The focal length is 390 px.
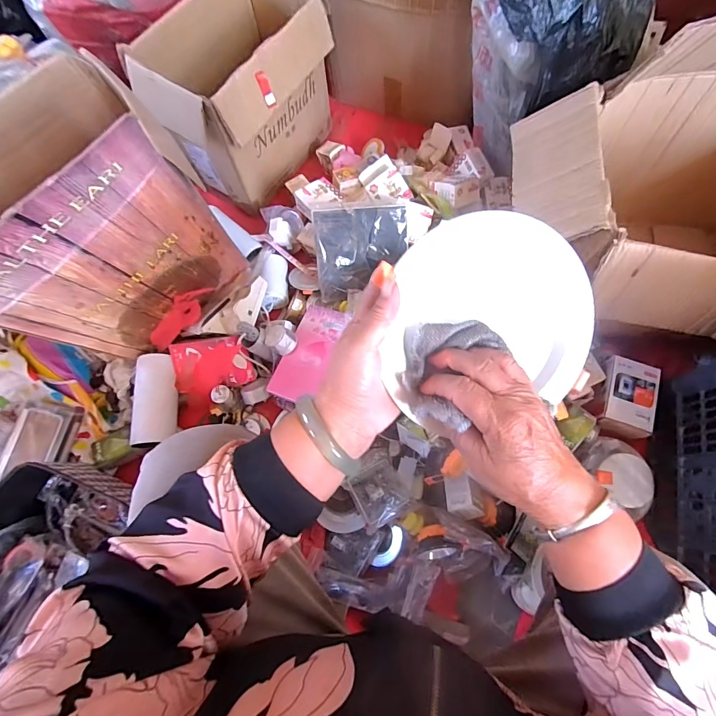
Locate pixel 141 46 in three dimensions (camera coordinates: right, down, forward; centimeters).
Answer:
(-42.8, -62.4, 80.9)

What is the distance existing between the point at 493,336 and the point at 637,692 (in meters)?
0.247

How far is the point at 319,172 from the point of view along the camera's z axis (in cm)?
106.9

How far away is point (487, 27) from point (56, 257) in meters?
0.752

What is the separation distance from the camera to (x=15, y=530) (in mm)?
707

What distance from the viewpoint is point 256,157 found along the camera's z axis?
87.7cm

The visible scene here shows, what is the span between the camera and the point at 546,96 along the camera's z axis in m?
0.687

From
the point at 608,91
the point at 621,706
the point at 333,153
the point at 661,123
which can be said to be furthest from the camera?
the point at 333,153

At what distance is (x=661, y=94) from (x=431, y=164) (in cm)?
47.8

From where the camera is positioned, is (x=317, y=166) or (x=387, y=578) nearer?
(x=387, y=578)

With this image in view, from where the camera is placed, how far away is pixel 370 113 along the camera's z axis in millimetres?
1137

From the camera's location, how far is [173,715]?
0.702ft

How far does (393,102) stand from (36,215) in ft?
3.056

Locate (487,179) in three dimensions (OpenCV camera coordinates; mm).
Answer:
(309, -422, 895)

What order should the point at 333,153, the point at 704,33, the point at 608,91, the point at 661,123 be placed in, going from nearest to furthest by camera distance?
the point at 704,33
the point at 608,91
the point at 661,123
the point at 333,153

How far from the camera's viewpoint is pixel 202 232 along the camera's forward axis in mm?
674

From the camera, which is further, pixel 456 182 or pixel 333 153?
pixel 333 153

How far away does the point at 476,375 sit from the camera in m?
0.275

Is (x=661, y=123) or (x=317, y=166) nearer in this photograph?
(x=661, y=123)

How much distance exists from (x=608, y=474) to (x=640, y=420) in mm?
131

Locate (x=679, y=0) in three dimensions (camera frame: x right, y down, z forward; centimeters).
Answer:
(78.3, -86.7, 88.4)

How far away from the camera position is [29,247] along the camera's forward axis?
44.9 centimetres

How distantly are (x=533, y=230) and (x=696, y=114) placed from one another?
30.99 inches
